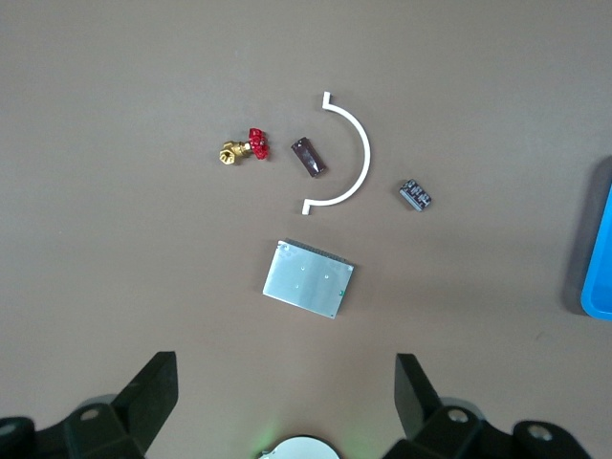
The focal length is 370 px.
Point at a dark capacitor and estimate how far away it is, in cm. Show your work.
Location: (310, 158)
Endpoints: (297, 140), (319, 173)
Apparent span = sqrt((319 - 297)^2 + (173 - 140)^2) = 40 px
Real span ≈ 6.5 cm
Distance = focal length * real span / apparent span = 370 * 6.5 / 40 = 60.1 cm
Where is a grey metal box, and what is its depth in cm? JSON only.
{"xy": [308, 278], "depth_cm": 61.6}
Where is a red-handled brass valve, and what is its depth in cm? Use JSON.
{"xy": [244, 149], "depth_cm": 60.2}
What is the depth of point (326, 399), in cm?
69.3
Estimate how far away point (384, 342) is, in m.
0.66
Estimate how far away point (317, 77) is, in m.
0.60
